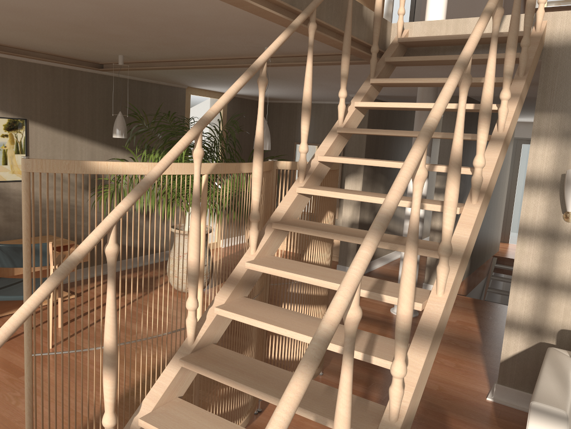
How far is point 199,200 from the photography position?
2054mm

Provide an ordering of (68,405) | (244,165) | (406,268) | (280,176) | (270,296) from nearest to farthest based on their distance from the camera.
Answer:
(406,268)
(68,405)
(244,165)
(280,176)
(270,296)

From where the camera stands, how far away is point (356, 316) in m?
1.22

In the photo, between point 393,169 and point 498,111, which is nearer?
point 498,111

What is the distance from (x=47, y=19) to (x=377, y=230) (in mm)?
3155

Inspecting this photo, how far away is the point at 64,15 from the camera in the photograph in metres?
3.23

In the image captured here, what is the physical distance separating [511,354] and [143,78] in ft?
16.5

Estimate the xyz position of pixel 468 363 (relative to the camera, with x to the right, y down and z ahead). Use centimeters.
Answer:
(155, 126, 419)

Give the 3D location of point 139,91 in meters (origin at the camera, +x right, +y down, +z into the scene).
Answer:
(-1.82, -1.53, 6.16)

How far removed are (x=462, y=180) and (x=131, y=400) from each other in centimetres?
453

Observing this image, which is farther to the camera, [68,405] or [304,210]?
[304,210]

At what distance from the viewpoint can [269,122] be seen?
848cm

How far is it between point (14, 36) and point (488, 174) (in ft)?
12.9

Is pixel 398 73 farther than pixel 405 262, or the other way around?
pixel 398 73

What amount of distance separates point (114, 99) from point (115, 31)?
233 centimetres

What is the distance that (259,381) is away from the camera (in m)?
1.91

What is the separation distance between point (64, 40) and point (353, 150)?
3665 mm

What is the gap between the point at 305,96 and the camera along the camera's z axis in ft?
8.75

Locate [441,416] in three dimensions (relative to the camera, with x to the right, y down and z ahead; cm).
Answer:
(105, 136, 334)

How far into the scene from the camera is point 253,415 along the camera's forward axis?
320 centimetres

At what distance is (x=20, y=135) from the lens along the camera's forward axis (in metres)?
4.98

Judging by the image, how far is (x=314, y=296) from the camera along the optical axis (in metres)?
3.39

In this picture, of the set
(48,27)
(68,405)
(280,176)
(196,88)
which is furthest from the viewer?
(196,88)
